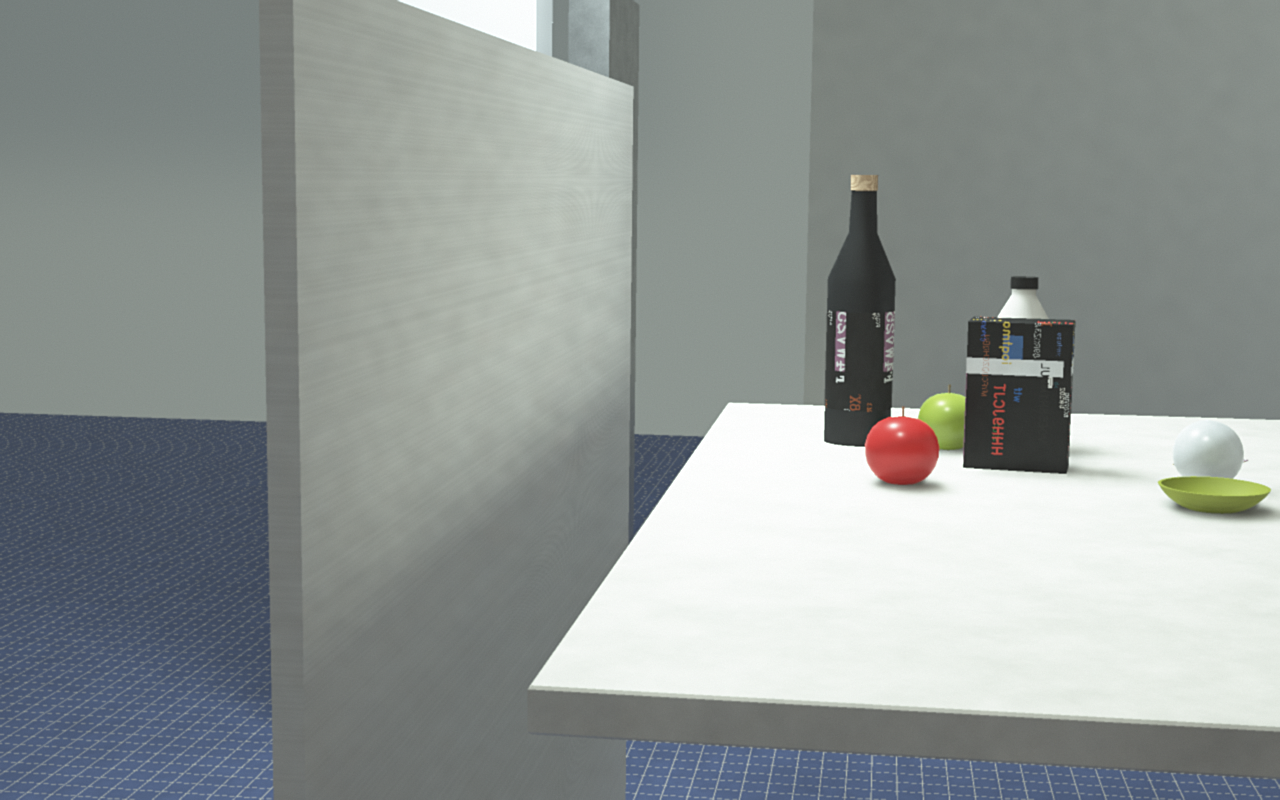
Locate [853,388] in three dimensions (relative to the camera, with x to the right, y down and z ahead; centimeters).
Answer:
(23.7, -1.3, 185.7)

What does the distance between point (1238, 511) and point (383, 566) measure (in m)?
0.805

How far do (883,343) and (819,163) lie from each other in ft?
15.920

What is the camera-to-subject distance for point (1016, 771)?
9.043 ft

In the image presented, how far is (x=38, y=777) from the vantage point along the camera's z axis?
2677 millimetres

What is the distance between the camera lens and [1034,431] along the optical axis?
1.709m

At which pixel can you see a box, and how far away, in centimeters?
(1018, 394), 170.9 centimeters

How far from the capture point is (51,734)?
2882 millimetres

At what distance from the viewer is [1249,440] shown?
6.377 feet

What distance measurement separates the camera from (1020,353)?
1703 mm

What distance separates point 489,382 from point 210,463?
4.345m

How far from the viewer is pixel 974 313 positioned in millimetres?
5750

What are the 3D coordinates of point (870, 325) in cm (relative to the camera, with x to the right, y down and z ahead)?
(25.5, -8.2, 184.6)

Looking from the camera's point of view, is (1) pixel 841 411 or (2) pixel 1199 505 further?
(1) pixel 841 411

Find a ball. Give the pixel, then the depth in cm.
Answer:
[1208,450], 160.3 cm

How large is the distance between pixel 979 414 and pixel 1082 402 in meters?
3.699

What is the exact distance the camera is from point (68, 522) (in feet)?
15.139

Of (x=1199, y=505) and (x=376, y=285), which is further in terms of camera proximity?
(x=1199, y=505)

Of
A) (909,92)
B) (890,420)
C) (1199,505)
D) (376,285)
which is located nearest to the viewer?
(376,285)
